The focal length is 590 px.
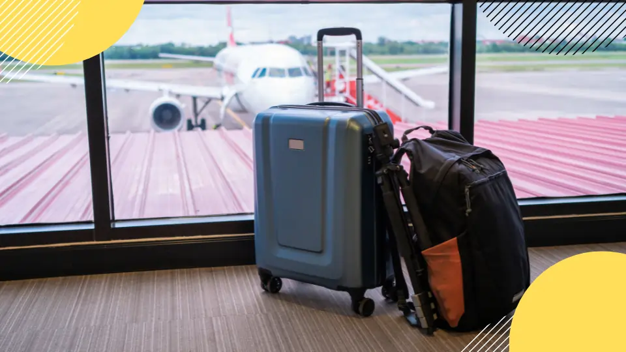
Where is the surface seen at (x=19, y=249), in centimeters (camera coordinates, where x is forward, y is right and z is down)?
(204, -101, 25)

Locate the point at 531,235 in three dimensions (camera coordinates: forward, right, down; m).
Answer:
(2.31, 0.85, 0.23)

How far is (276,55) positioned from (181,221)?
14.7 ft

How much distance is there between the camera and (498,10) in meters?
2.23

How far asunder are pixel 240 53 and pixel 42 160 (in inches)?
98.6

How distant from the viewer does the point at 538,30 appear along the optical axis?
2.26m

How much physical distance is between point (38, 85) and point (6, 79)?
3775 mm

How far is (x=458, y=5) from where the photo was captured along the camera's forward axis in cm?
217

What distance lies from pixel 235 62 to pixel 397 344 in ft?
19.0

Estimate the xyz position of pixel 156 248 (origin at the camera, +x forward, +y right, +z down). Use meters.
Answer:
(2.12, -0.56, 0.26)

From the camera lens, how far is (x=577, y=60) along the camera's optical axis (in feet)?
9.99

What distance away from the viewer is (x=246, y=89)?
257 inches

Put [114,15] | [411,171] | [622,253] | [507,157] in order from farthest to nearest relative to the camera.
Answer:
1. [507,157]
2. [622,253]
3. [411,171]
4. [114,15]

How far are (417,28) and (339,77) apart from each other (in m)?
2.20

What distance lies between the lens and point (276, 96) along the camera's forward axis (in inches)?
249

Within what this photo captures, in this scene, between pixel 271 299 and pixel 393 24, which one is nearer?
pixel 271 299

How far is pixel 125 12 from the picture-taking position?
134 centimetres

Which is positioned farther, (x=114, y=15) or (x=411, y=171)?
(x=411, y=171)

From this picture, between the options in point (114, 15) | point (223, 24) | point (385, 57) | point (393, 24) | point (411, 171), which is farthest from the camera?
point (223, 24)

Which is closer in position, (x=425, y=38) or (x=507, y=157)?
(x=425, y=38)

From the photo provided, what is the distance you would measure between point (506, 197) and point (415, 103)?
6287mm

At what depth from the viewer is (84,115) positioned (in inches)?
81.0

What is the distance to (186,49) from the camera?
7691 mm
